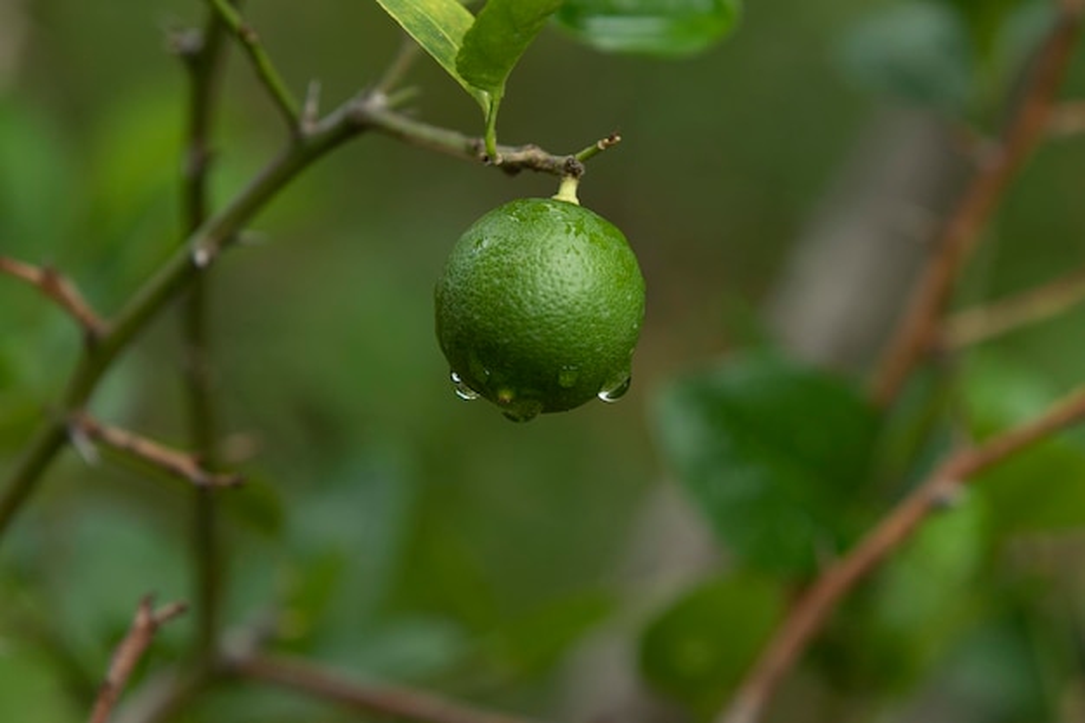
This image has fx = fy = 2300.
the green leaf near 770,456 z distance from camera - 622 mm
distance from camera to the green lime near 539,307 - 428 mm
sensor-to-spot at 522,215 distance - 429 mm
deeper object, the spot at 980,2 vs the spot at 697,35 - The spot at 980,2
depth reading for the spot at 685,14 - 505 mm
